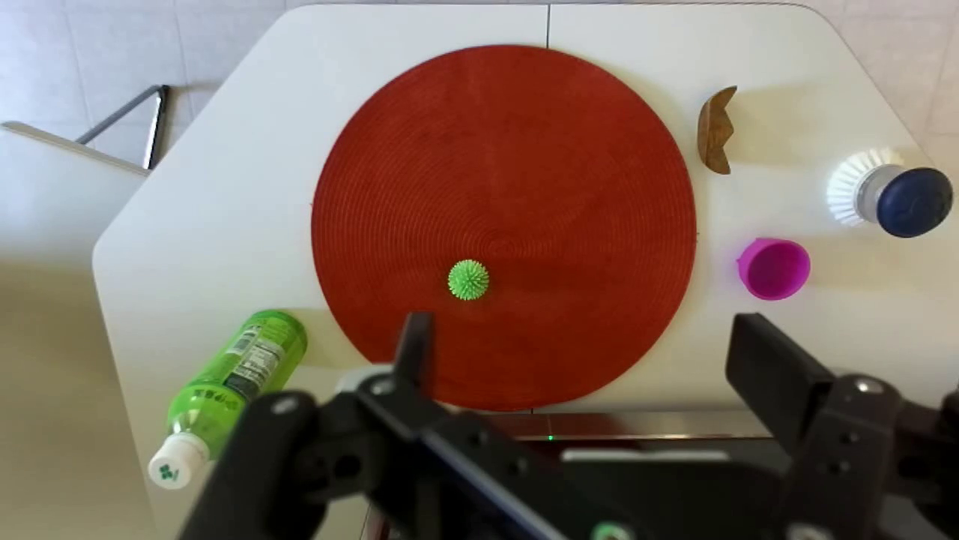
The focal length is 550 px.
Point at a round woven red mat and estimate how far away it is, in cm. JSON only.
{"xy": [503, 164], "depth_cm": 51.3}
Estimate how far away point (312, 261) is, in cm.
55.2
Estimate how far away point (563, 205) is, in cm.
52.4
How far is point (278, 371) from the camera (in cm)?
50.2
